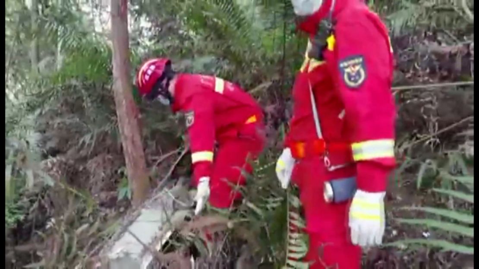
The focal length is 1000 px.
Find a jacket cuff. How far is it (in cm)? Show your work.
Position in the image: (373, 176)
Edge pixels: (357, 173), (387, 179)
Apparent span = sqrt((387 - 357)^2 + (179 - 173)^2) = 31 px
Physical span: about 13.5 cm
Distance = focal length * physical span / apparent span = 1000 * 13.5 / 31 = 435.5 cm
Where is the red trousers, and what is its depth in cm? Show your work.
Position in the image: (324, 220)
Edge pixels: (304, 159), (340, 268)
Apparent span = sqrt((340 - 304)^2 + (268 - 159)^2) = 115 px
Physical span: about 54.5 cm
Distance = focal length * physical span / apparent span = 1000 * 54.5 / 115 = 473.9 cm
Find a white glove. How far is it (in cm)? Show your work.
Position in the image: (367, 218)
Edge pixels: (365, 246), (368, 192)
Apparent span = sqrt((368 - 365)^2 + (246 - 192)^2) = 54 px
Physical span: about 23.8 cm
Distance = focal length * physical span / apparent span = 1000 * 23.8 / 54 = 440.7 cm
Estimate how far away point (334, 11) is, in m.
4.61
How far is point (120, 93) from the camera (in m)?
5.78
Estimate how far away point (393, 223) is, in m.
4.89
